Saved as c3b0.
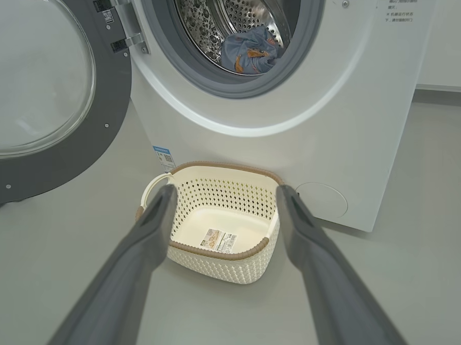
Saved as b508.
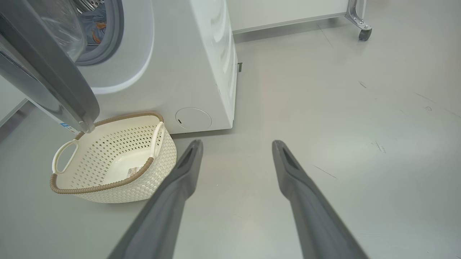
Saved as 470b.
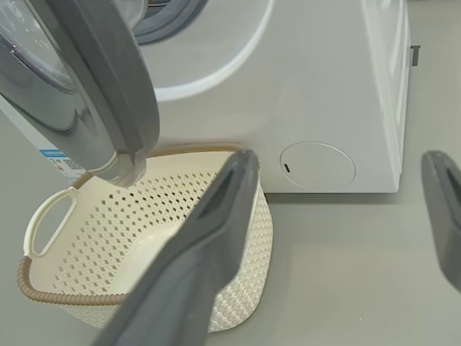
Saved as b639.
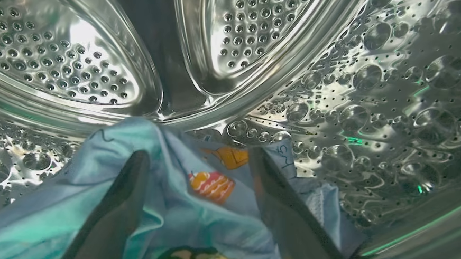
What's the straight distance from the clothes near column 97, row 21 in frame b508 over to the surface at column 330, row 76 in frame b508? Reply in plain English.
Straight-line distance, the clothes near column 97, row 21 in frame b508 to the surface at column 330, row 76 in frame b508: 80.8 cm.
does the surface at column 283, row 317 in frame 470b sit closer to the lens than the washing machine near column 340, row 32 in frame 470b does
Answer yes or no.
no
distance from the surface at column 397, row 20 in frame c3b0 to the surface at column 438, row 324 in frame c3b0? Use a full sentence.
The real-world distance between the surface at column 397, row 20 in frame c3b0 and the surface at column 438, row 324 in frame c3b0 is approximately 48.8 cm.
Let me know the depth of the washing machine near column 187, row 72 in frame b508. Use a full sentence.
The z-distance from the camera to the washing machine near column 187, row 72 in frame b508 is 42.5 cm.
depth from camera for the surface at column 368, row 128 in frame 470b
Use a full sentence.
Relative to the camera, the surface at column 368, row 128 in frame 470b sits at a depth of 52.0 cm.
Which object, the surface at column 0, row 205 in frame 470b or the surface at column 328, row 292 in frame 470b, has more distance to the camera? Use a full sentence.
Of the surface at column 0, row 205 in frame 470b and the surface at column 328, row 292 in frame 470b, the more remote from the camera is the surface at column 0, row 205 in frame 470b.
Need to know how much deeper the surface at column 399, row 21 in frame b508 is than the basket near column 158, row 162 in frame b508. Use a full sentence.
The surface at column 399, row 21 in frame b508 sits deeper in the scene than the basket near column 158, row 162 in frame b508, by 43.1 cm.
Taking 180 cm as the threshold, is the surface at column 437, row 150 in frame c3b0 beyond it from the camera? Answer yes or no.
no
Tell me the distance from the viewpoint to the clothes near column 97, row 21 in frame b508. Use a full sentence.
The range from the camera to the clothes near column 97, row 21 in frame b508 is 46.2 cm.
